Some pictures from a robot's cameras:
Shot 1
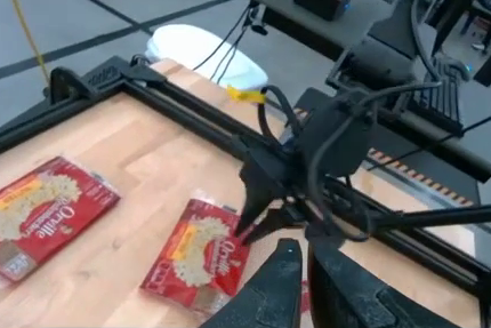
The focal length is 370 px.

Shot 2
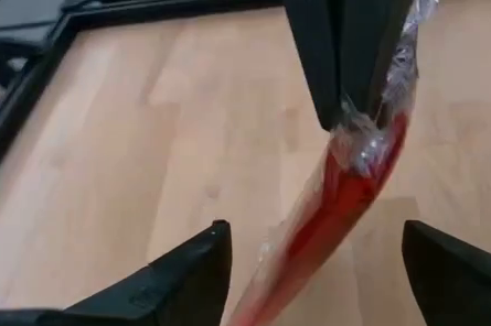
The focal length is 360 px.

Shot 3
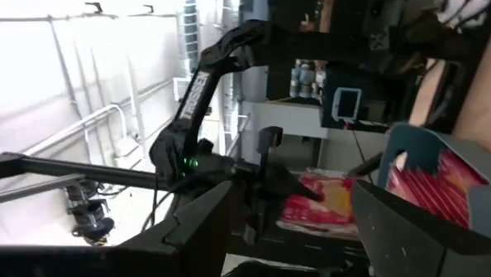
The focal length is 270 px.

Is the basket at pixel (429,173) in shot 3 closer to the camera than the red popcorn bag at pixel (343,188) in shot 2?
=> No.
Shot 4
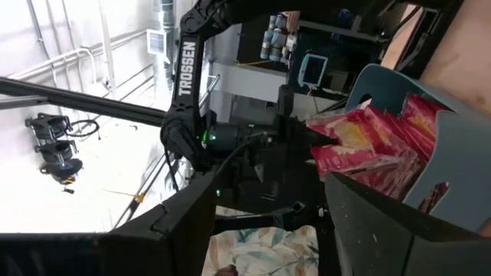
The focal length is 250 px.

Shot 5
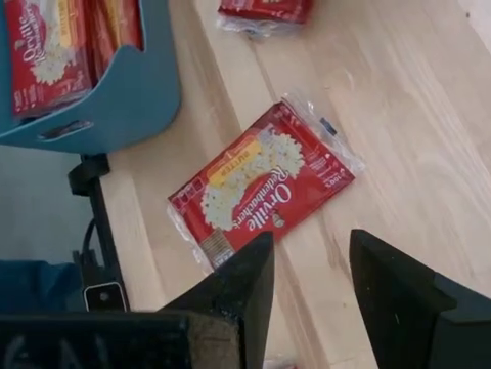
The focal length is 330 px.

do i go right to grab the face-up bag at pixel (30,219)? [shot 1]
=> No.
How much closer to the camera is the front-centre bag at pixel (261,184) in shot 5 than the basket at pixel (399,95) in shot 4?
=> 12.9 cm.
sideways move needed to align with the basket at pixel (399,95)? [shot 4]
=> Right 26.1 cm.
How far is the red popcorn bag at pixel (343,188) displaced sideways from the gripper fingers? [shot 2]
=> Right 0.2 cm.
